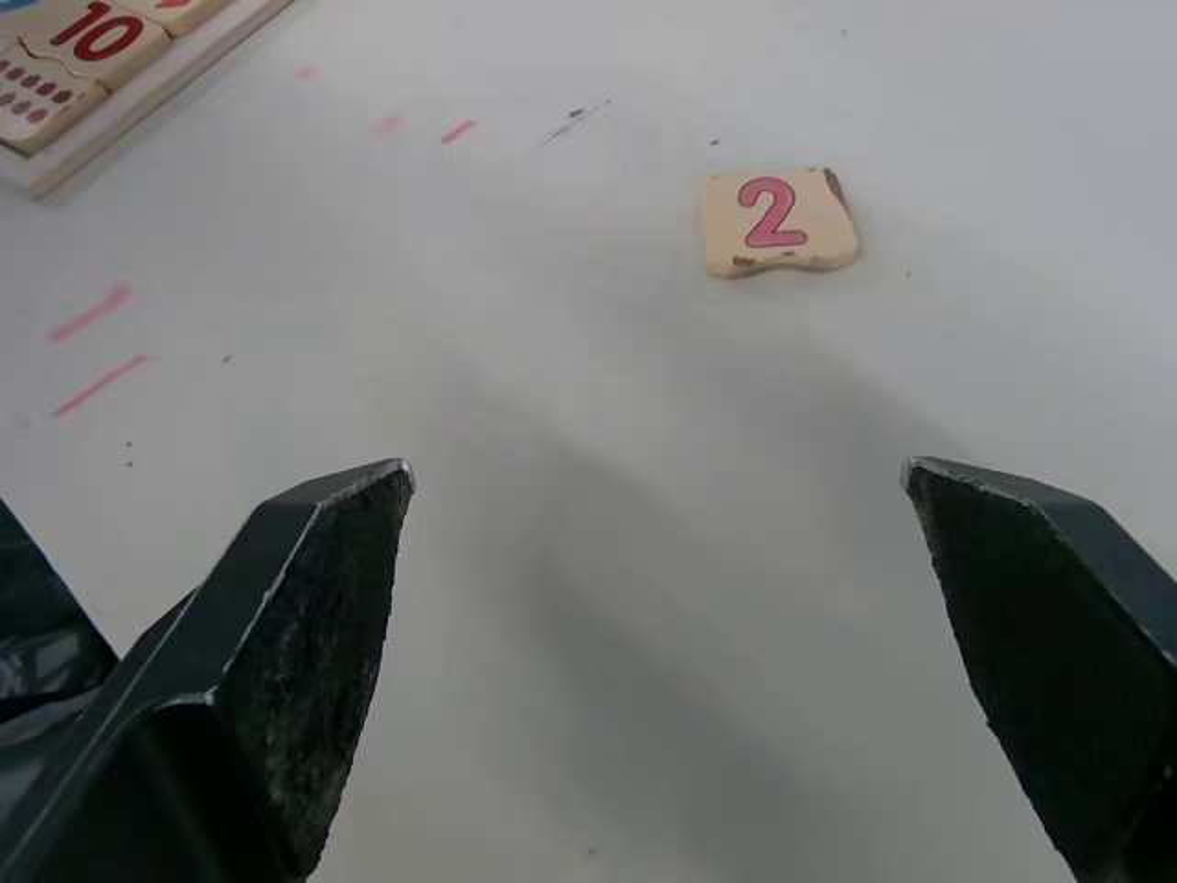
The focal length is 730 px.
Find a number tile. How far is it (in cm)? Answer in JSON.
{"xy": [765, 221], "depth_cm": 16.6}
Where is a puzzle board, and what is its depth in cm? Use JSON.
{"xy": [87, 68], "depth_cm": 20.1}
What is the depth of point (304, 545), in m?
0.068
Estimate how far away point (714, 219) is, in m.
0.168
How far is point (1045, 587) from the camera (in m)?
0.071
